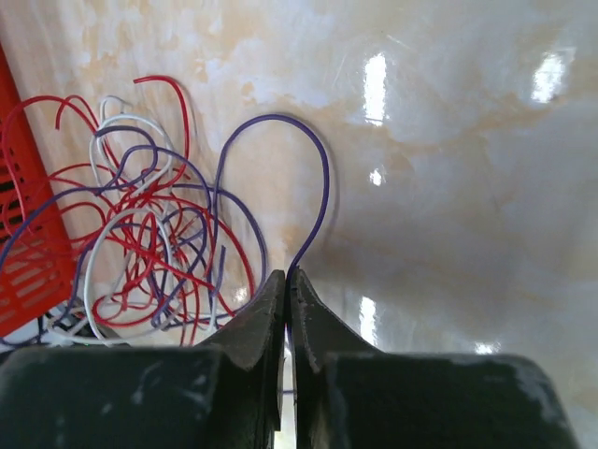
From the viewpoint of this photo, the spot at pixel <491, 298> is 10 cm away.
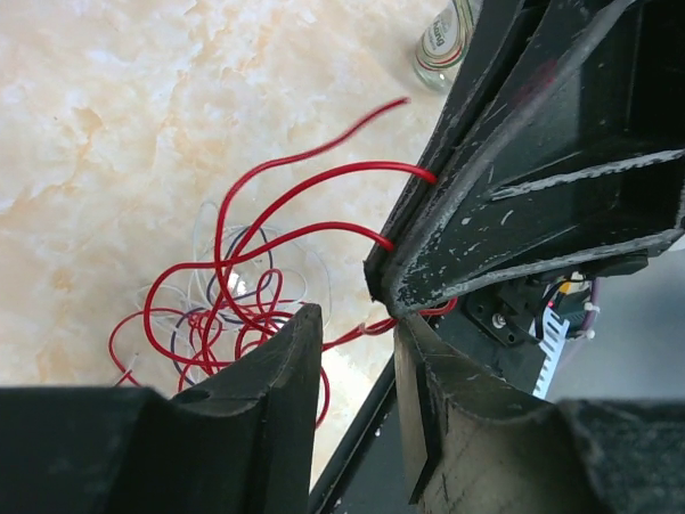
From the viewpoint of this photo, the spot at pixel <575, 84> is 10 cm away.
